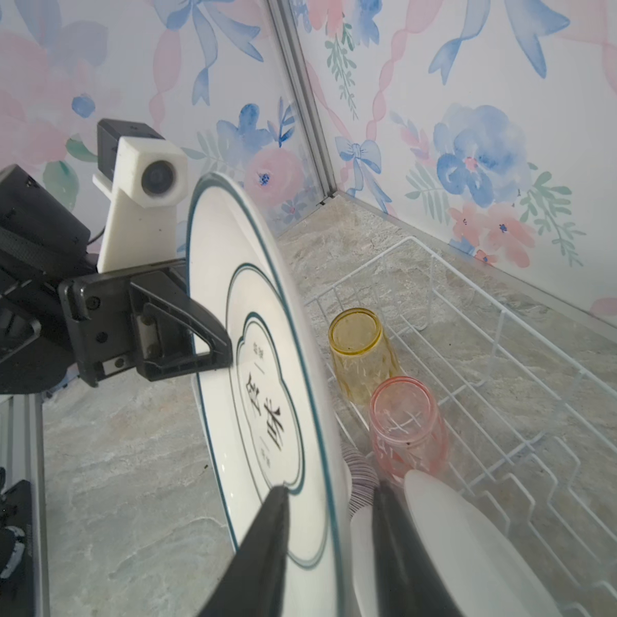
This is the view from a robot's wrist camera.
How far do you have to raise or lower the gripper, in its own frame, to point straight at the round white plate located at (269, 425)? Down by 0.03 metres.
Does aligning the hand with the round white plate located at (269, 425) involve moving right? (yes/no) No.
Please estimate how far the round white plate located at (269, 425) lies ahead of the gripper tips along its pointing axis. 0.06 metres.
